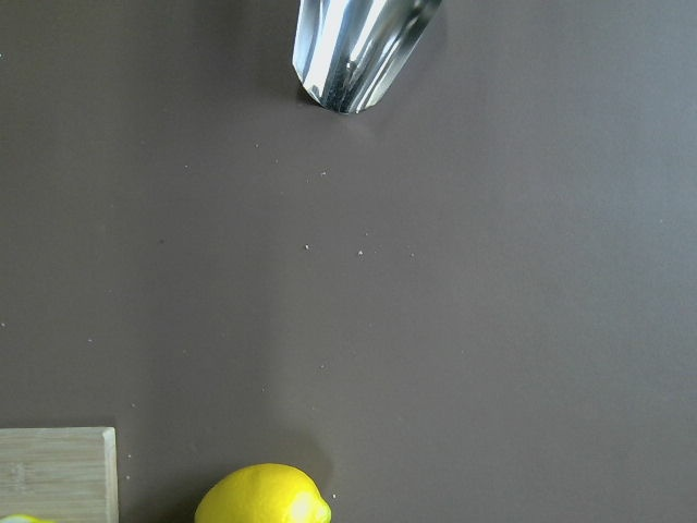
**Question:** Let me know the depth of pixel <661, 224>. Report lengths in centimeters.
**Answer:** 37.0 cm

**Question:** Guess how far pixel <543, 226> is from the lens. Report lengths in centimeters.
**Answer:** 37.0 cm

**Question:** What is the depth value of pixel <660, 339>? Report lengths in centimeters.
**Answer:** 36.8 cm

